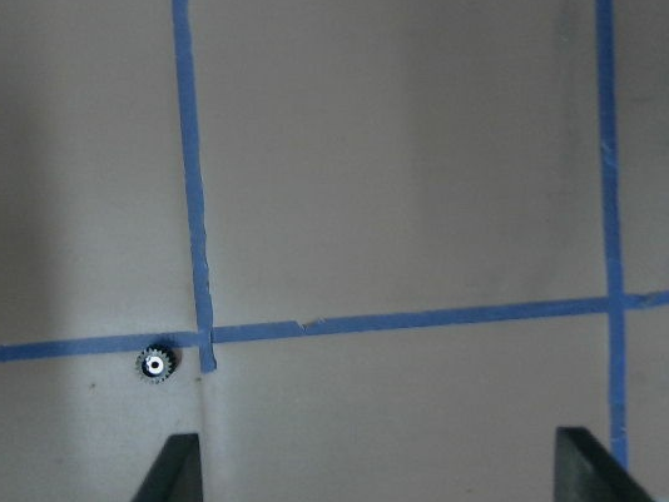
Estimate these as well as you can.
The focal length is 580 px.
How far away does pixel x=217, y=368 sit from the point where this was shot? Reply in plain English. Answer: The image puts pixel x=217, y=368 at a depth of 353 millimeters.
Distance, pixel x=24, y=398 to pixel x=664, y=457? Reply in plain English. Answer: As the crow flies, pixel x=24, y=398 to pixel x=664, y=457 is 394 millimeters.
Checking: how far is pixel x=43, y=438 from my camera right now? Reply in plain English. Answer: The z-distance from the camera to pixel x=43, y=438 is 356 millimeters.
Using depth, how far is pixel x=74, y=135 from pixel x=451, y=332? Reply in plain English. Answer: Pixel x=451, y=332 lies at a distance from pixel x=74, y=135 of about 251 millimeters.
